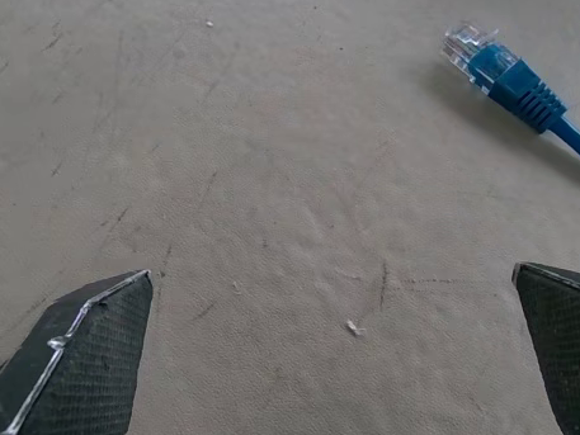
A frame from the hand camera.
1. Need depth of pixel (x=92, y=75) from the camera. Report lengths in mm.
161 millimeters, roughly.
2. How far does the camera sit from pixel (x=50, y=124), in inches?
6.0 inches, roughly.
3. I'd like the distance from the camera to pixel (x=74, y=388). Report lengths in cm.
6.7 centimeters, roughly.
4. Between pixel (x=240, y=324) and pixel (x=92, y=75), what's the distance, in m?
Around 0.095 meters, point to point.
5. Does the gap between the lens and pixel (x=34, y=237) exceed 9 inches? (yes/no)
no
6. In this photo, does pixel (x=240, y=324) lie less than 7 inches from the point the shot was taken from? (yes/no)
yes
